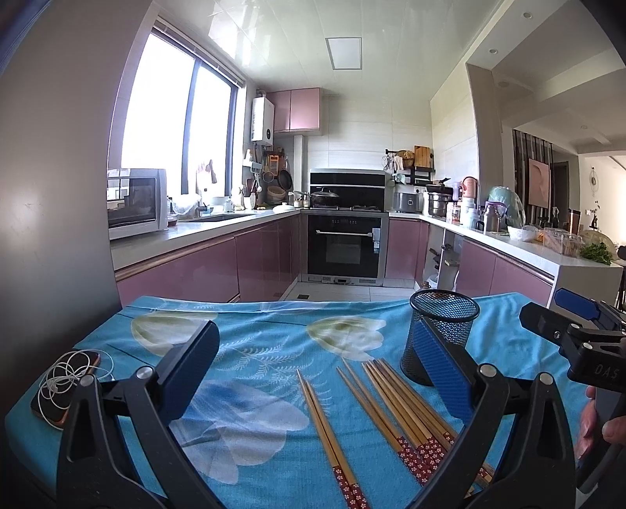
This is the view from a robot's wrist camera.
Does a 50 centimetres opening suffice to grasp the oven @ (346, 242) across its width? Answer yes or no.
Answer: no
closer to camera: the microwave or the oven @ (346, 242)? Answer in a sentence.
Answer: I'd say the microwave.
